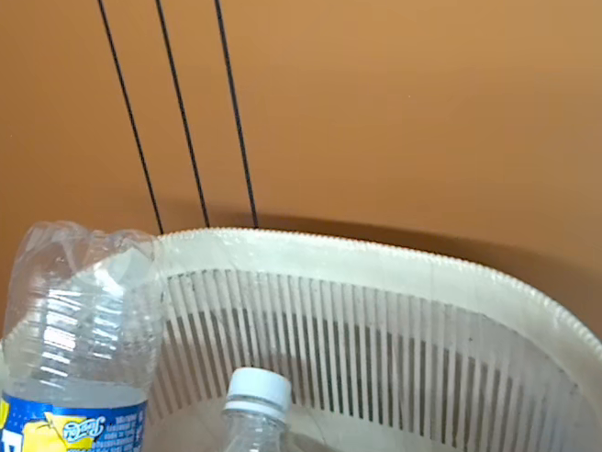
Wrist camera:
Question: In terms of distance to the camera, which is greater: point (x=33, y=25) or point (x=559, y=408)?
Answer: point (x=33, y=25)

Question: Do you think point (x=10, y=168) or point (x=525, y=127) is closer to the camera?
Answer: point (x=525, y=127)

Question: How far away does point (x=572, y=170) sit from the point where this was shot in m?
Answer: 0.294 meters

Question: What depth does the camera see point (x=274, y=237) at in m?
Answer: 0.295 meters

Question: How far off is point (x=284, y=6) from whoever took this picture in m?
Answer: 0.297 meters

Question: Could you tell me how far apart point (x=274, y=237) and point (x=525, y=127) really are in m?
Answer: 0.127 meters

